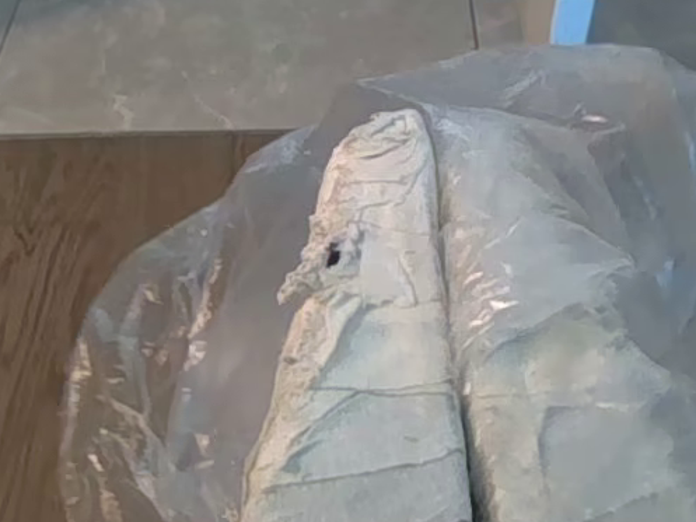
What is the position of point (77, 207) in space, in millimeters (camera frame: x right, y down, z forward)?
(-293, -58, 971)

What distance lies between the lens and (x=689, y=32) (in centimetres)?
112.3

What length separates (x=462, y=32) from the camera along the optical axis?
44.26 inches

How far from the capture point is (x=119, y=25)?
1152 mm

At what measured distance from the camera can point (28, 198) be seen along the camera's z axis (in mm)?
980

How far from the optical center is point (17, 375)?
0.85 metres

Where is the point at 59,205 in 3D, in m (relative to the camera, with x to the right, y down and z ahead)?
(-0.314, -0.062, 0.974)

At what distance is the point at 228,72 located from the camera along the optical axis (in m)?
1.09

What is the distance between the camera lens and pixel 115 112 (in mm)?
1057

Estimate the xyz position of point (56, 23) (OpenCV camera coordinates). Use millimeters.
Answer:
(-382, -311, 1154)

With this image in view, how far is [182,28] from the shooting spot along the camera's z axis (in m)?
1.15

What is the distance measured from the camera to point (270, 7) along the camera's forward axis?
1.17 metres
